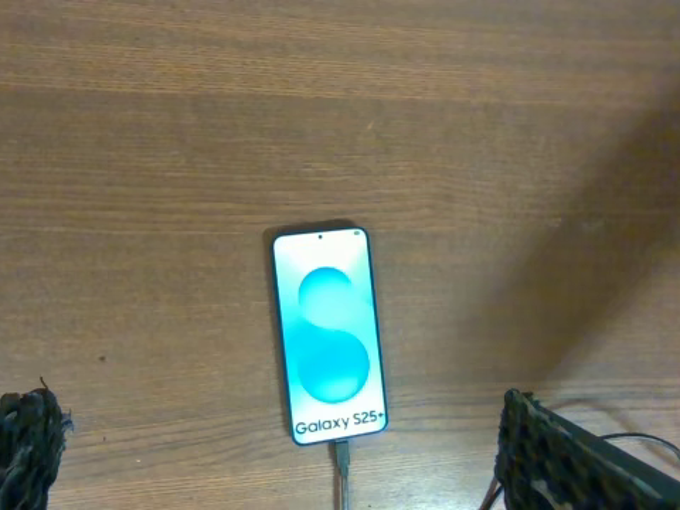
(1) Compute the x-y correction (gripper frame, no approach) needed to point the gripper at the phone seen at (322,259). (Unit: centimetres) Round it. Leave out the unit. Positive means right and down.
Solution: 2, 8
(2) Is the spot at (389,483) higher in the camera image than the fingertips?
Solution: no
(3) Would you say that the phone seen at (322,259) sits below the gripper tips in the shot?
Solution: no
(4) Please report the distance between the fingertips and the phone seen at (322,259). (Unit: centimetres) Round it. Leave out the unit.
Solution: 25
